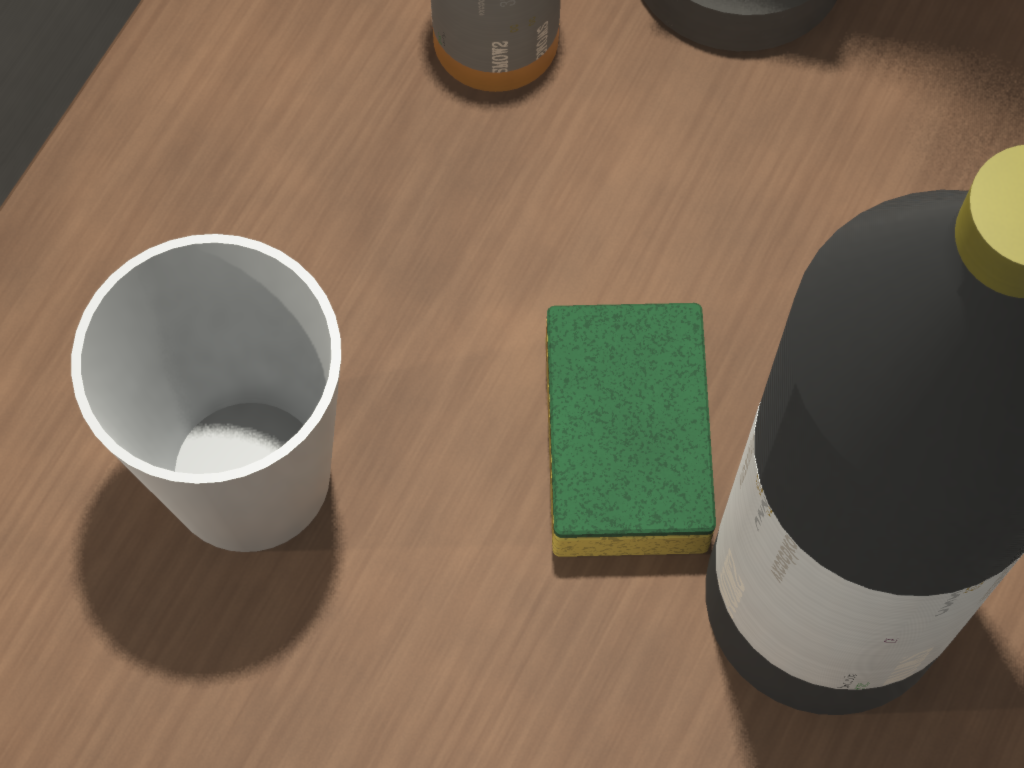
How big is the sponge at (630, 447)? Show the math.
Real span ≈ 9.1 cm
Edges: (626, 304), (634, 554)
Apparent span = √((634 − 626)² + (554 − 304)²) = 250 px
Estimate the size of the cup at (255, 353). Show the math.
Real span ≈ 8.3 cm
Edges: (135, 474), (320, 289)
Apparent span = √((320 − 135)² + (474 − 289)²) = 262 px
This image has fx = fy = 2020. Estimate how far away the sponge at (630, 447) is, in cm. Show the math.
Distance = focal length × real span ÷ apparent span = 2020 × 9.1 ÷ 250 = 73.5 cm
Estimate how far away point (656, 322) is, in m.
0.73
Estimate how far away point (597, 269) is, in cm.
77.5
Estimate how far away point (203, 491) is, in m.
0.63
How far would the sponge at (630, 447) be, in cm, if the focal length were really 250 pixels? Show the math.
Distance = focal length × real span ÷ apparent span = 250 × 9.1 ÷ 250 = 9.1 cm
